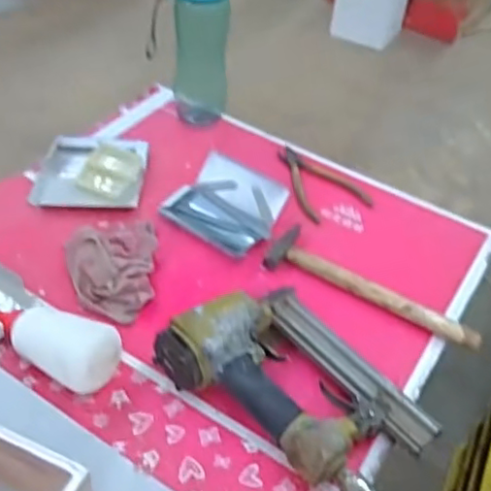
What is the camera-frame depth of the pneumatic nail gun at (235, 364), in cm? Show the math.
Edge pixels: (242, 293), (416, 454)
Real span parallel to the image plane ≈ 22.0 cm
Span in pixels = √((416 - 242)² + (454 - 293)²) = 237 px
Focal length ≈ 630 px
Distance from the camera = focal length × real span / span in pixels = 630 × 22.0 / 237 = 58.5 cm
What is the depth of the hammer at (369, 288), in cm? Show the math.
Edge pixels: (268, 247), (480, 334)
Real span parallel to the image plane ≈ 25.8 cm
Span in pixels = √((480 - 268)² + (334 - 247)²) = 229 px
Distance from the camera = focal length × real span / span in pixels = 630 × 25.8 / 229 = 71.0 cm
